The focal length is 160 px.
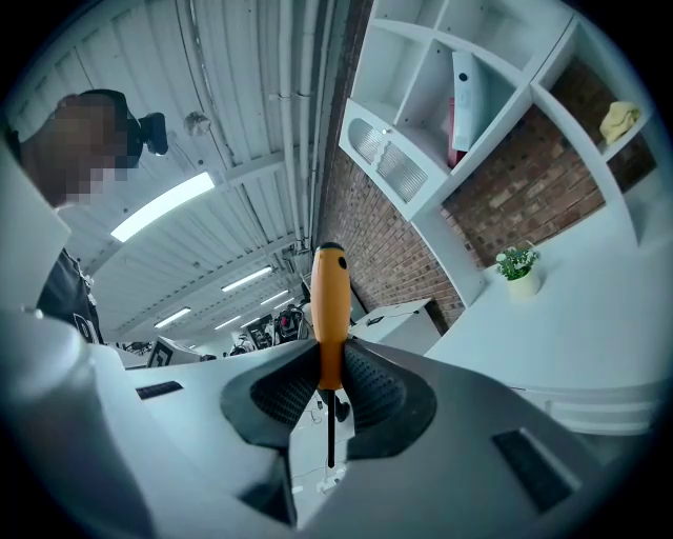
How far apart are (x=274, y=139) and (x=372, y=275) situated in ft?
6.532

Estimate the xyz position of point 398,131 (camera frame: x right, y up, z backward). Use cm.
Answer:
(26.7, 54.0, -50.4)

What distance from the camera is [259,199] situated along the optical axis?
2.132 m

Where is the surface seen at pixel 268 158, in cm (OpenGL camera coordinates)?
(-73.5, 122.8, -157.1)

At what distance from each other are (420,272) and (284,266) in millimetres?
3613

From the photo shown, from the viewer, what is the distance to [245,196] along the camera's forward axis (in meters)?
1.933

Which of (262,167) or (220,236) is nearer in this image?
(262,167)

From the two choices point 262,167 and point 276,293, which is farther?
point 276,293

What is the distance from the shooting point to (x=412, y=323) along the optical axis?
109.2 centimetres

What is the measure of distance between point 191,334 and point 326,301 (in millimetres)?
6138

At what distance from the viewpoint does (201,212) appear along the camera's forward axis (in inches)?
65.75

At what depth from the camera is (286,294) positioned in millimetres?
4170

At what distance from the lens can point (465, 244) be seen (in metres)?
0.761

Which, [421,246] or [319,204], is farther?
[319,204]

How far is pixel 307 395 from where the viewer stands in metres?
0.083

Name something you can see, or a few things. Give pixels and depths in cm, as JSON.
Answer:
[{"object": "screwdriver", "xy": [329, 299], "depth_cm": 10.3}]

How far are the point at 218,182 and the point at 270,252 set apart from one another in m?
1.987

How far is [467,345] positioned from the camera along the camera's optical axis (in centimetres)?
40.1
